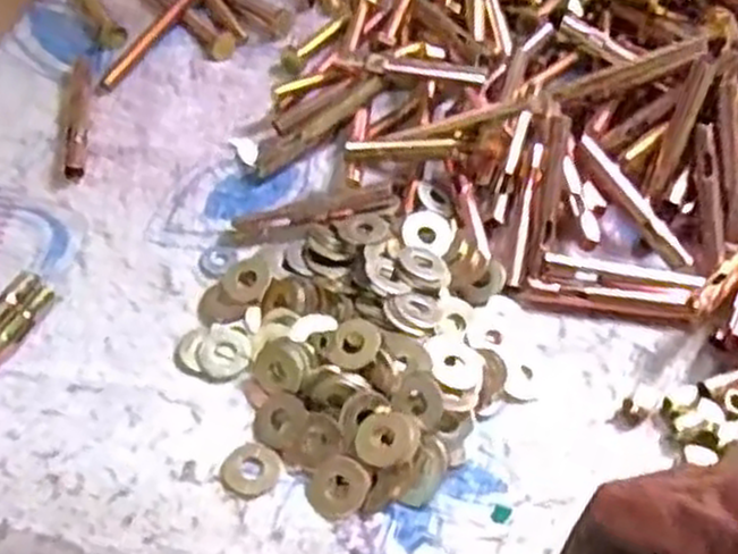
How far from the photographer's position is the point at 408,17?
553mm

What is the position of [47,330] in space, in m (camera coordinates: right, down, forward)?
(-0.153, 0.026, 0.426)

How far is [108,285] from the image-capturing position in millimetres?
446

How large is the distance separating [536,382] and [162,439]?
6.85 inches

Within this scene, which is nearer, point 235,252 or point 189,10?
point 235,252

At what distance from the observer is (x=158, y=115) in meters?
0.502

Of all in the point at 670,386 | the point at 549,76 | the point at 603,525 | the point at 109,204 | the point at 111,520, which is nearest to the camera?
the point at 603,525

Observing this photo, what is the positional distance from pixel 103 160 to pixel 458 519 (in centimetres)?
26.7

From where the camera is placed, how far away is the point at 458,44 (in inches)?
19.90

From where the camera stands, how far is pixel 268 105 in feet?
1.709

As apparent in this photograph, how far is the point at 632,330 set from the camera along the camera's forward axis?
1.451 ft

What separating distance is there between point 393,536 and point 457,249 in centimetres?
14.7

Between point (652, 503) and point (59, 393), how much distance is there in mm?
265

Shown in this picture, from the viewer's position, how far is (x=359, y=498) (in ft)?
1.246

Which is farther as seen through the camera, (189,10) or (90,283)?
(189,10)

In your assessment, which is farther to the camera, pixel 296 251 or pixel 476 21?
pixel 476 21

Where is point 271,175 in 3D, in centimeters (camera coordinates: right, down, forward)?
(-5.3, -5.5, 48.5)

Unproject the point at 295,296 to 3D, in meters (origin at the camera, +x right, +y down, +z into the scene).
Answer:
(-0.035, 0.009, 0.426)

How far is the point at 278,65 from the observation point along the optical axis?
543 mm

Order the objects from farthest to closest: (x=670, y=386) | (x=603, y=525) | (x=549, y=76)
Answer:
(x=549, y=76), (x=670, y=386), (x=603, y=525)

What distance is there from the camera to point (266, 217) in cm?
46.6

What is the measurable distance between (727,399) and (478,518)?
128 mm

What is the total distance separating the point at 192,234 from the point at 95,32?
0.159 meters
